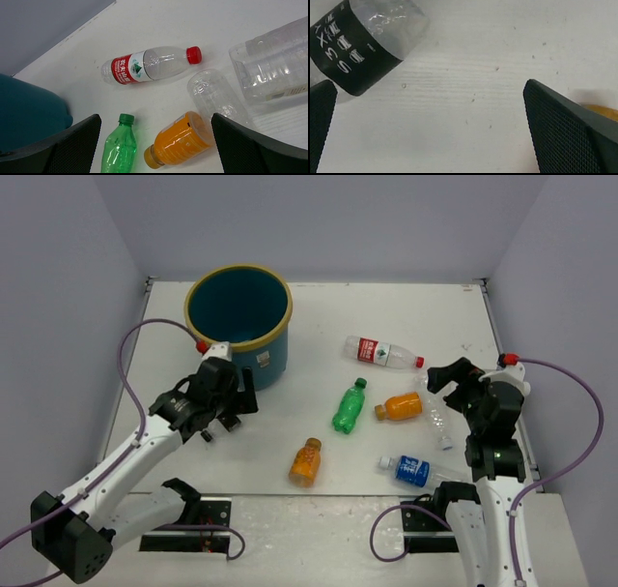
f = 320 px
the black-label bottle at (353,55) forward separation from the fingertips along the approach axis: 0.057 m
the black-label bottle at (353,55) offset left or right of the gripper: left 0.051 m
